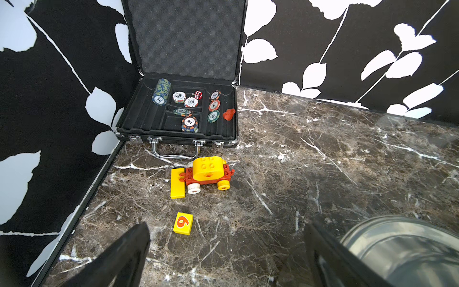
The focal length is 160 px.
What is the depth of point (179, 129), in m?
0.421
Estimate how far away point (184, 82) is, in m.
0.490
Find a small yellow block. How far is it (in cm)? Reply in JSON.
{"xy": [184, 220], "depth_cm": 29.1}
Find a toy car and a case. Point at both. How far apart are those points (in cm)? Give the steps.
Toy car: at (206, 170), depth ≈ 30.9 cm
Case: at (185, 35), depth ≈ 43.1 cm
Offset across the image ≈ 32.5 cm
Depth offset = 43.1 − 30.9 = 12.2 cm
Distance = √(offset across the image² + depth offset²) = √(32.5² + 12.2²) = 34.7 cm
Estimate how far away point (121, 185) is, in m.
0.342
